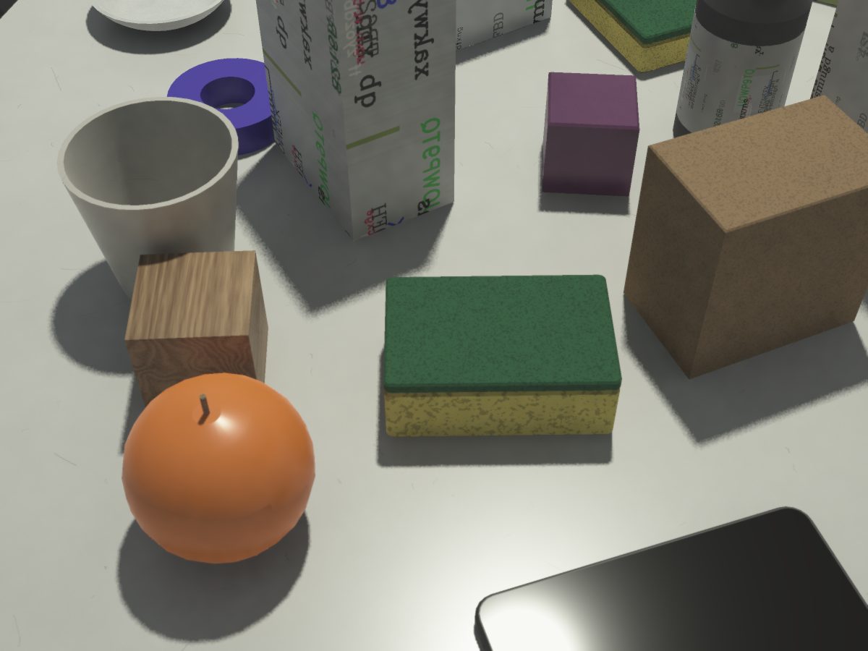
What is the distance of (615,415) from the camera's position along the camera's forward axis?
1.723 ft

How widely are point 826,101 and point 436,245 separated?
206mm

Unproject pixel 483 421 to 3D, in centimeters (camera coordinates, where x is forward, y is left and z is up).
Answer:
(50.8, -2.2, -4.3)

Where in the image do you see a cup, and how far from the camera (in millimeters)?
[152, 171], 583 millimeters

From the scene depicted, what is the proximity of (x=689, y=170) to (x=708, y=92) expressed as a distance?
5.58 inches

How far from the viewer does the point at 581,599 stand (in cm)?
45.2

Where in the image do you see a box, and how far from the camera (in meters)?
(751,234), 0.478 meters

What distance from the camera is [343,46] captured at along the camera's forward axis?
51.7 centimetres

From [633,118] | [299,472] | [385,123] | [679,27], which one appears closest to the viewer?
[299,472]

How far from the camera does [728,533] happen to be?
47.2 cm

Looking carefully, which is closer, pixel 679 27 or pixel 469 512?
pixel 469 512

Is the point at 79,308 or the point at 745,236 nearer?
the point at 745,236

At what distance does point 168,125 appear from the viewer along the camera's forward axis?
0.57 metres

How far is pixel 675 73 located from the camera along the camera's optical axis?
70.8cm

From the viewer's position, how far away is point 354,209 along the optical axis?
0.59 m

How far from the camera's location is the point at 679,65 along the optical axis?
28.12 inches

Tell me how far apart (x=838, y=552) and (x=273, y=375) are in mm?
265

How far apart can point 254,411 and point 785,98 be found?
0.36 metres

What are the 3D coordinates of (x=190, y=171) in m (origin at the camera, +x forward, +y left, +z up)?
(0.584, 0.125, 0.079)
